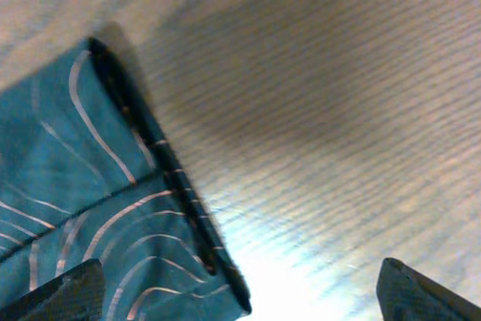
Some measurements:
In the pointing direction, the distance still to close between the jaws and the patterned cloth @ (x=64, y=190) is 5.9 cm.
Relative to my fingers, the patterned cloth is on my left.
